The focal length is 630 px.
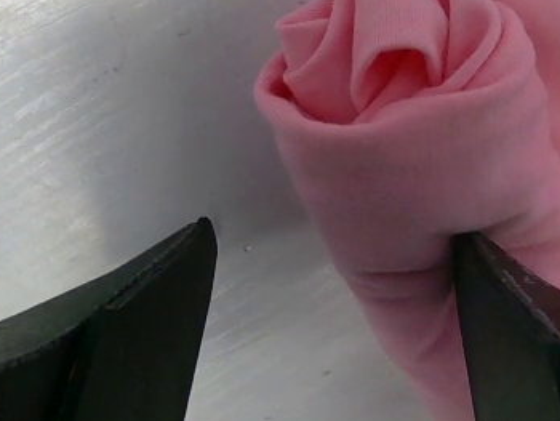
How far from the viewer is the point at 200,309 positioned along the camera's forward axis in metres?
0.143

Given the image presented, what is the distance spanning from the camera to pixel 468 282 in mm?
133

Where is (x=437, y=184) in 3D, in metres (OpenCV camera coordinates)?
(0.035, -0.006, 0.134)

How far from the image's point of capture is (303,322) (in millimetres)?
179

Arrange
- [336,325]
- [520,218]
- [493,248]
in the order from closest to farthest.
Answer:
[493,248] → [520,218] → [336,325]

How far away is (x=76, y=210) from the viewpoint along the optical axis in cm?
15.5

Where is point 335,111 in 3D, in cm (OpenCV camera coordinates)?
(1.2, -2.2, 13.7)

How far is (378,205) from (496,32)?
4.6 centimetres

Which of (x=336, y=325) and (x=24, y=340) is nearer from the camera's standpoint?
(x=24, y=340)

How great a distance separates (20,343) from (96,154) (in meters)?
0.073

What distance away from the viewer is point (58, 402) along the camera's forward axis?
8.0 cm

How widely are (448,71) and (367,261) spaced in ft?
0.158

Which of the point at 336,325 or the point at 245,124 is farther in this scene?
the point at 336,325

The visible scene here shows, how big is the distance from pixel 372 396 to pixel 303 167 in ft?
0.302

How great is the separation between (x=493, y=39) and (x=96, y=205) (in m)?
0.100

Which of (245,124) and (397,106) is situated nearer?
(397,106)

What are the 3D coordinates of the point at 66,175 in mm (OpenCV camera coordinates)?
(-49, -8, 151)

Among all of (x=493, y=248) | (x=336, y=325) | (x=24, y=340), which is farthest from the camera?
(x=336, y=325)

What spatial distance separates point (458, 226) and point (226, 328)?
71 millimetres

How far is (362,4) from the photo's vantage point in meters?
0.131

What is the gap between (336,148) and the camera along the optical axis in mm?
130

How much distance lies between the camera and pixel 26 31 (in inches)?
5.33

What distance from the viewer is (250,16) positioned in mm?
139
